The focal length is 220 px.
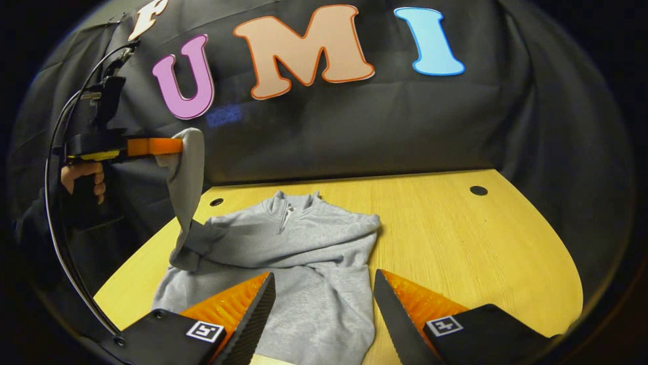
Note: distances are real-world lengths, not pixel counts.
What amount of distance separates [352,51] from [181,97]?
1.931 feet

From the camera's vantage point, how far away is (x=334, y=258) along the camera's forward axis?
34.3cm

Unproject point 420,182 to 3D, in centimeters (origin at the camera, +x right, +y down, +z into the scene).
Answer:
(28.1, 0.0, 57.2)

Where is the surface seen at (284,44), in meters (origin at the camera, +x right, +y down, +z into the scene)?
(-0.111, -0.455, 0.483)

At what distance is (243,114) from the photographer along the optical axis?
617mm

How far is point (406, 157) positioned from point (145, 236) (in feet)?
3.92

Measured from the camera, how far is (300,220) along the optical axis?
1.610ft

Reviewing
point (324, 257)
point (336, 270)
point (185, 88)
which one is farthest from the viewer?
point (185, 88)

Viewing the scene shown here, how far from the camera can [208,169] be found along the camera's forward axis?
0.75 meters

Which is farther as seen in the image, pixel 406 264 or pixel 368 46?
pixel 368 46

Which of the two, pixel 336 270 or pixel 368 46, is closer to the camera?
pixel 336 270

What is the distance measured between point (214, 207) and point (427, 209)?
67.3cm

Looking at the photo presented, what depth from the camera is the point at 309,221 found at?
477mm

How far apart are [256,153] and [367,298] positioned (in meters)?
0.61

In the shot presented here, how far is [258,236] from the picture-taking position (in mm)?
463

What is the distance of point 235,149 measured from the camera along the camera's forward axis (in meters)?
0.69

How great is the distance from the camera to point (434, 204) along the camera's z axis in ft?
1.52

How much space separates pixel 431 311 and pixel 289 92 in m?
0.64

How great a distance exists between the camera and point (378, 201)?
529 millimetres

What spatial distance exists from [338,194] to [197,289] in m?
0.46

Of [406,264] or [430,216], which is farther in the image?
[430,216]

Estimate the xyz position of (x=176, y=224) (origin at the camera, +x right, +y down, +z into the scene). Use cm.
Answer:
(-52.5, 16.7, 60.0)

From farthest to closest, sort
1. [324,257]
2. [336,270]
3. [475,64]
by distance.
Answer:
[475,64] > [324,257] > [336,270]
